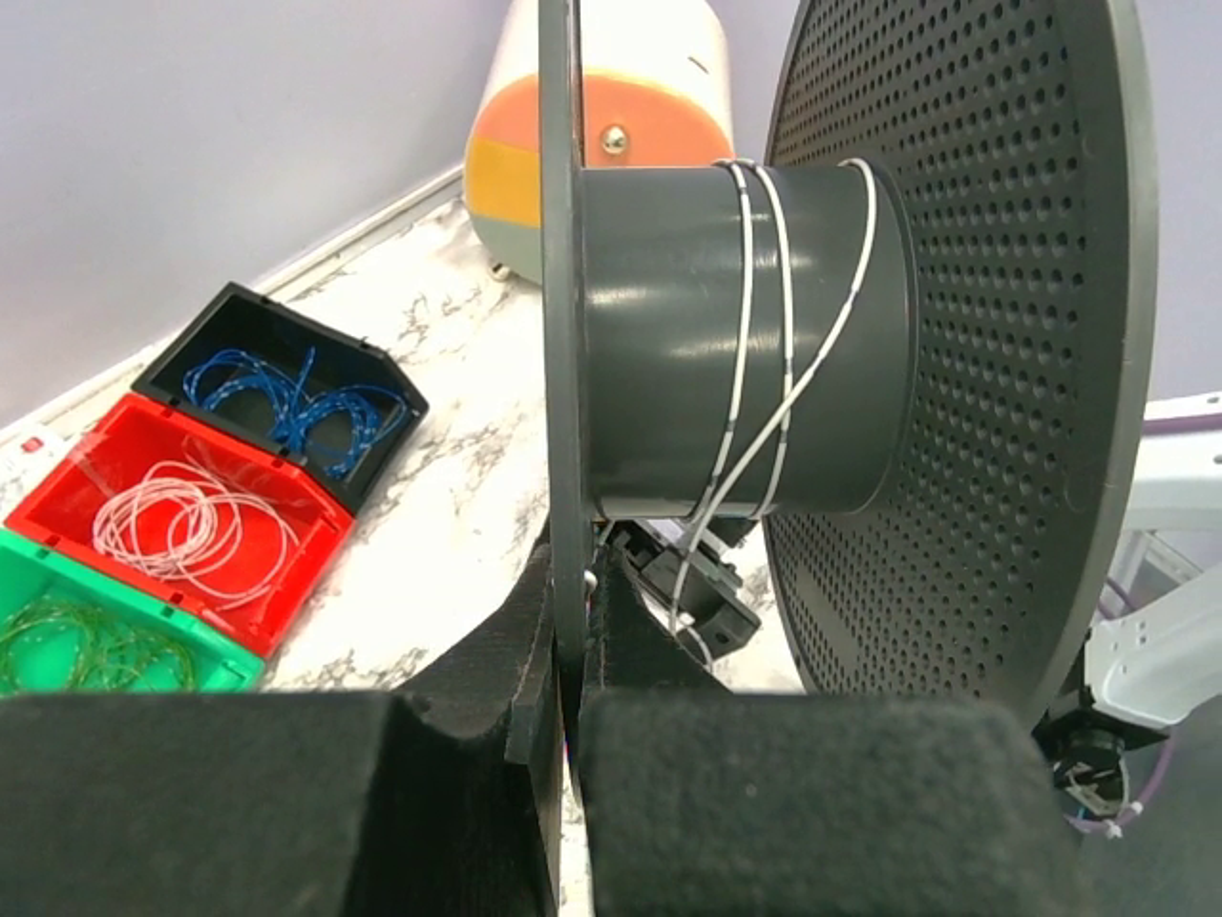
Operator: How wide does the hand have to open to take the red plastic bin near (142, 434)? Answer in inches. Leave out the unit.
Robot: 4.7
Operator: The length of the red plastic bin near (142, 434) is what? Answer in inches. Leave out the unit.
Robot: 7.3
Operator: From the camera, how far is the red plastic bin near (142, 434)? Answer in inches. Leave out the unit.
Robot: 21.7
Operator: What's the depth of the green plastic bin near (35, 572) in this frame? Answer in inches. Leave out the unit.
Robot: 20.0
